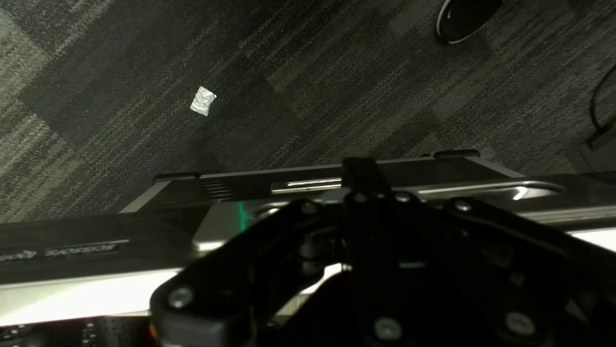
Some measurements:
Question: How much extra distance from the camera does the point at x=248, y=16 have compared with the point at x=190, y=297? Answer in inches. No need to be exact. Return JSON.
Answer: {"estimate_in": 32}

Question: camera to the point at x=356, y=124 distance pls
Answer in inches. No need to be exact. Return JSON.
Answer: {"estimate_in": 38}

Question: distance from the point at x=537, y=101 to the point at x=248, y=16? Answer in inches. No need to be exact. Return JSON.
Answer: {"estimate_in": 32}

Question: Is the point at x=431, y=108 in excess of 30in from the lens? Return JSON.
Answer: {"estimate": true}

